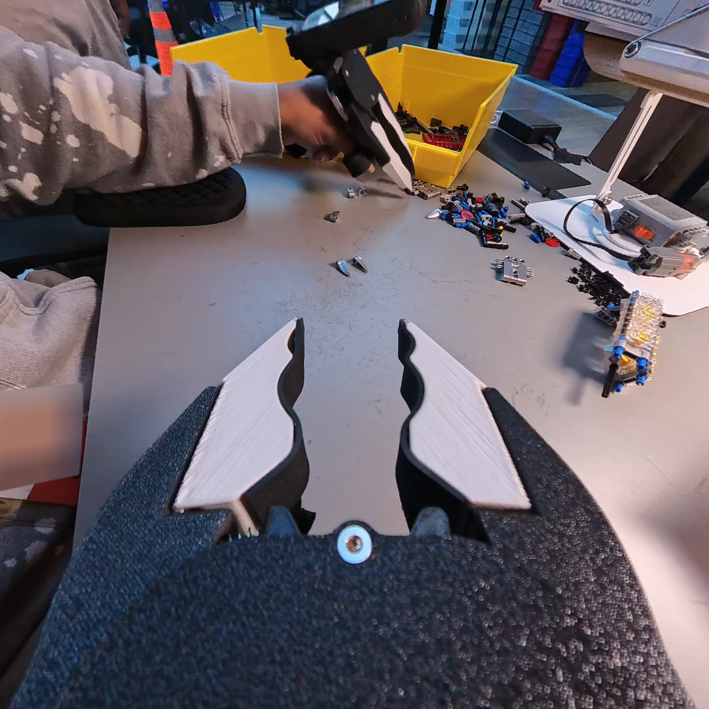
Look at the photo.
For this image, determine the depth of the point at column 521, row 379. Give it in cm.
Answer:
24.7
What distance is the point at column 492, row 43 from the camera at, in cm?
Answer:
414.1
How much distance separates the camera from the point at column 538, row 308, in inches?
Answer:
11.8
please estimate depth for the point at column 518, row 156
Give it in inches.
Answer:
21.2
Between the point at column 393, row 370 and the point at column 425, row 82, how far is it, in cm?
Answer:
63.4
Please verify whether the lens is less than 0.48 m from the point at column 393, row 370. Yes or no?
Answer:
yes
